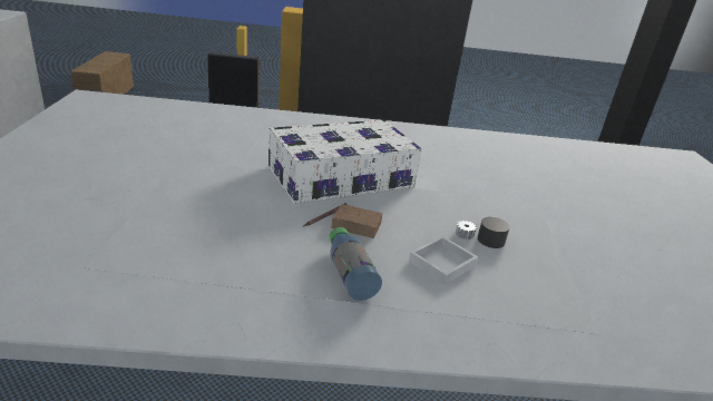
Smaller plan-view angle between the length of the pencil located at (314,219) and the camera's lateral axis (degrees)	51 deg
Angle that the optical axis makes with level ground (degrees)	29 deg
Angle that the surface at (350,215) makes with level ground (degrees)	2 deg
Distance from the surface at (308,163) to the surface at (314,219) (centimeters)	10 centimetres
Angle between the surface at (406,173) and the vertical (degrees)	0 deg
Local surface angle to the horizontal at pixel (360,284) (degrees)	90 deg
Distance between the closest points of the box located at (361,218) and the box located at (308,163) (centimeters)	6 centimetres
